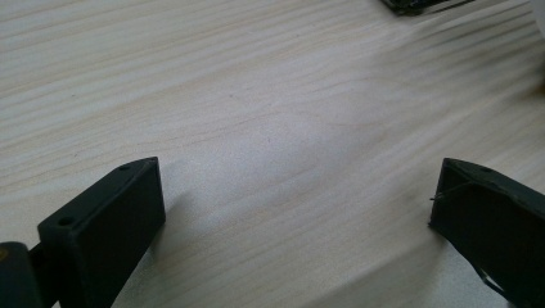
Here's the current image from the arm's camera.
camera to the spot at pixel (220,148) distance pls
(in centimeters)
roughly 11.4 cm
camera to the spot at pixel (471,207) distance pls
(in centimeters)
roughly 7.3 cm
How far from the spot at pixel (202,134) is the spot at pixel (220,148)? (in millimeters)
roughly 11 mm
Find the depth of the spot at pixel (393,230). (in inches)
roughly 3.9 in
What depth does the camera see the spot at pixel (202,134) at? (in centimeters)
roughly 11.7 cm
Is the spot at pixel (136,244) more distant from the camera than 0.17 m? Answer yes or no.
no
